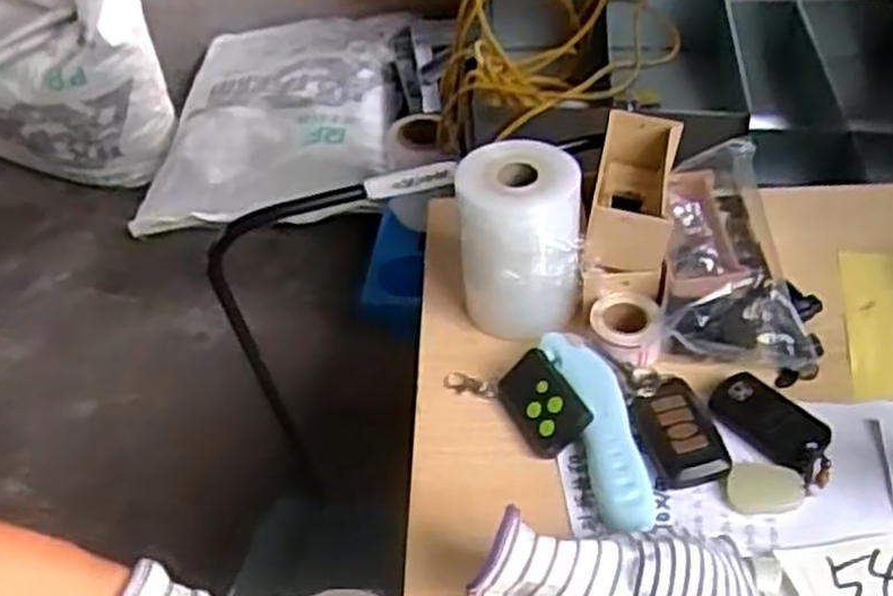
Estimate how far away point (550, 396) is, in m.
0.52
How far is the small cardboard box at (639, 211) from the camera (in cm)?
57.2
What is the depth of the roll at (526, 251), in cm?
56.0
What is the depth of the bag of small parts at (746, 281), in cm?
58.5
